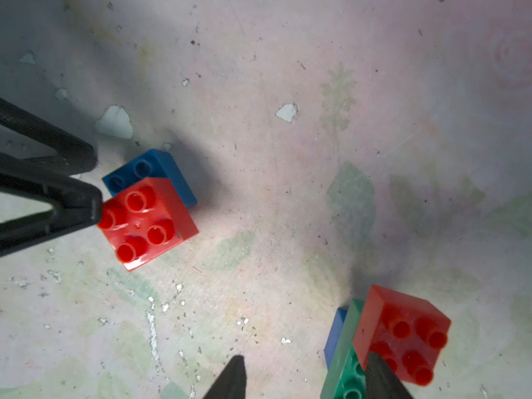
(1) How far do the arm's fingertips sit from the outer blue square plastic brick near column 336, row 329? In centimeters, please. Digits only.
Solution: 6.5
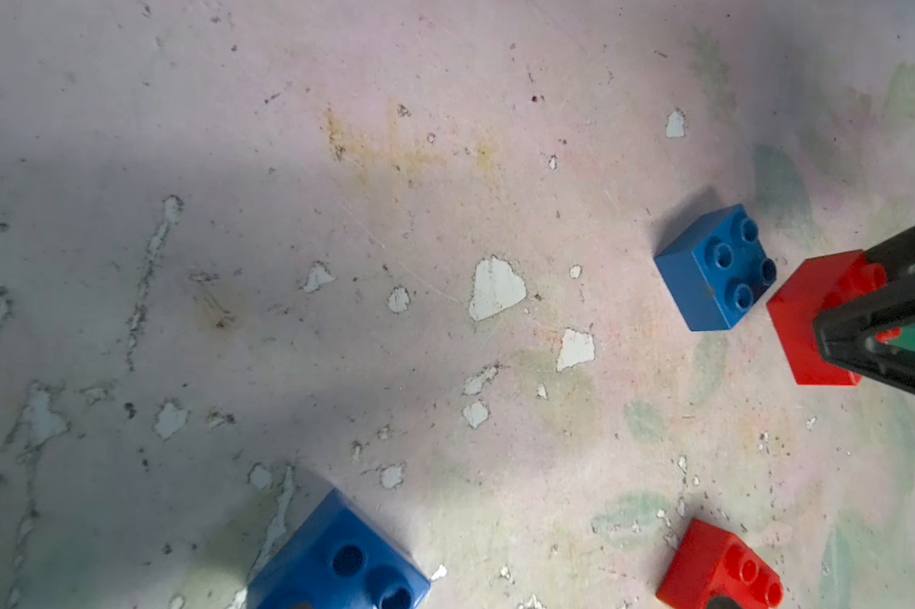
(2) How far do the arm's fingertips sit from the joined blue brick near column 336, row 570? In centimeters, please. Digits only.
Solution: 4.7
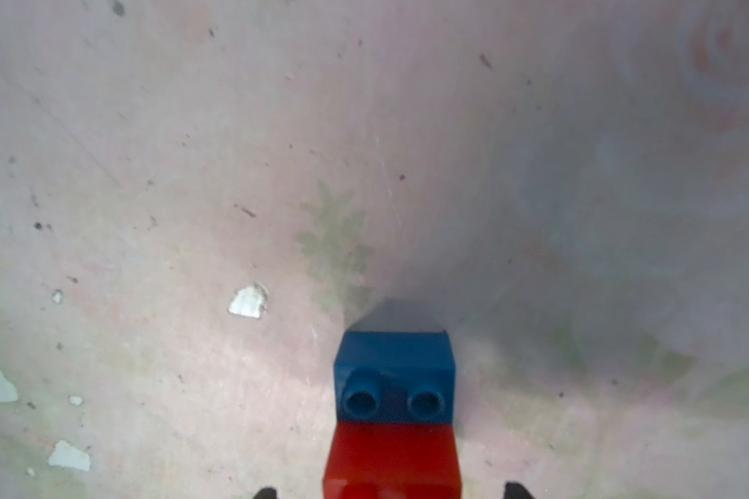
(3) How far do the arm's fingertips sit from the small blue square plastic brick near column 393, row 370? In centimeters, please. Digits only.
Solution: 3.1
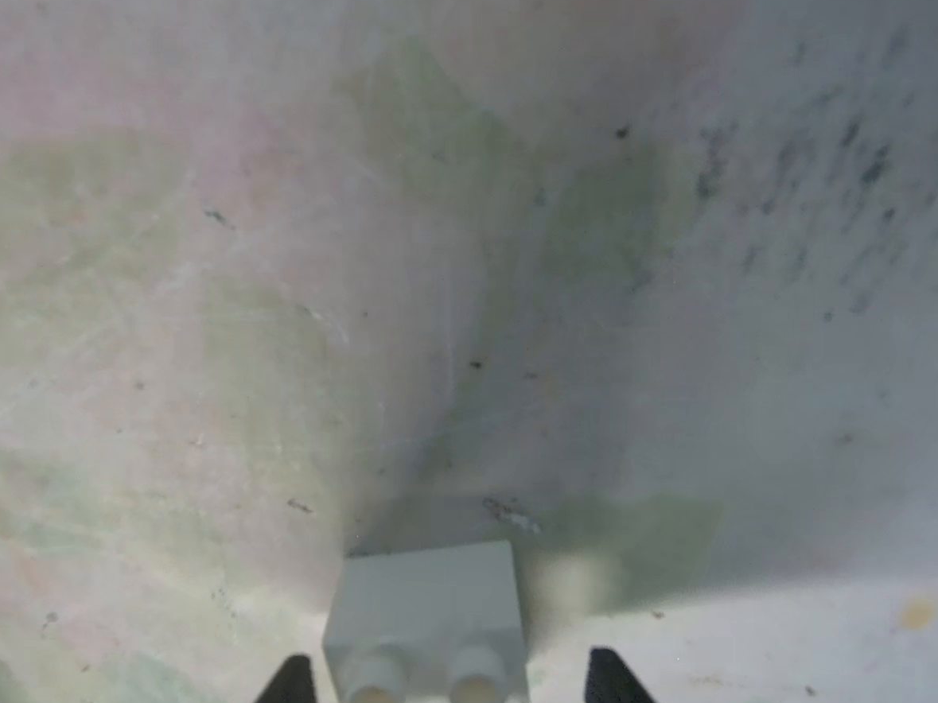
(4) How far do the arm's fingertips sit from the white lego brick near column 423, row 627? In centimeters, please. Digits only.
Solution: 1.4
